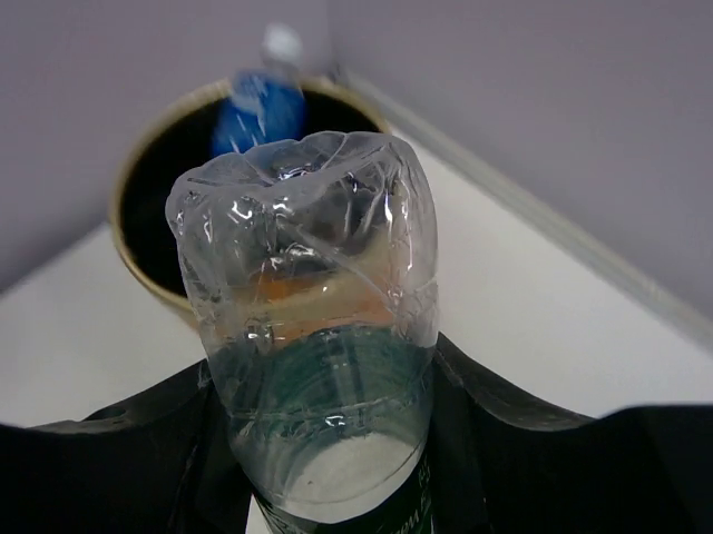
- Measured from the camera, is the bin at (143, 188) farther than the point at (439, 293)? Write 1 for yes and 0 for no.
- 0
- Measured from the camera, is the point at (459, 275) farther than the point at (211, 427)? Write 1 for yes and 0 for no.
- 1
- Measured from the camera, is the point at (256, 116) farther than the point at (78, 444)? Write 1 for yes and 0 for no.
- 1
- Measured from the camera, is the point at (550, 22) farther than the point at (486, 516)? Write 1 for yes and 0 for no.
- 1
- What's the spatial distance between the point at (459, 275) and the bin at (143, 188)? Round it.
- ~38 centimeters
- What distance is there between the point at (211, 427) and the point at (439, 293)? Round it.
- ~49 centimeters
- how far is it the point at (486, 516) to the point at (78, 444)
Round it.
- ~5 centimeters
